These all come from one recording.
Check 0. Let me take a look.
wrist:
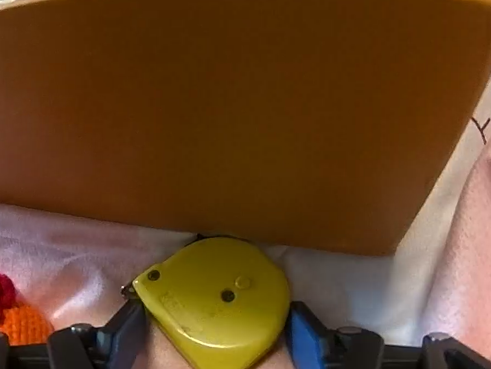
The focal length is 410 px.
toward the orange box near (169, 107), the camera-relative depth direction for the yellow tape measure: closer
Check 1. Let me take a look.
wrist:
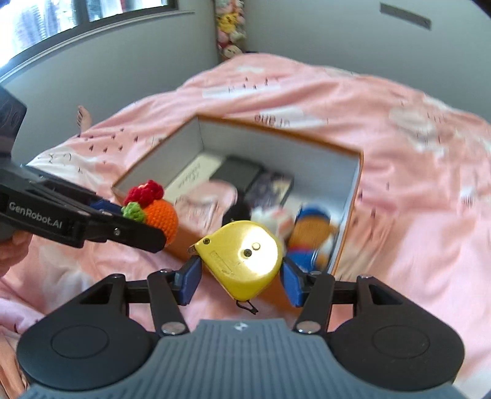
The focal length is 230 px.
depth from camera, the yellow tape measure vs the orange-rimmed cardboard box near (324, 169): closer
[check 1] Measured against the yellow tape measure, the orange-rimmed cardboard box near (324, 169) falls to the right in the image.
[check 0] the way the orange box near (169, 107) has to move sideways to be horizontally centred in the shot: right.
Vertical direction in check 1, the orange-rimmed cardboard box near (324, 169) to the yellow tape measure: down.
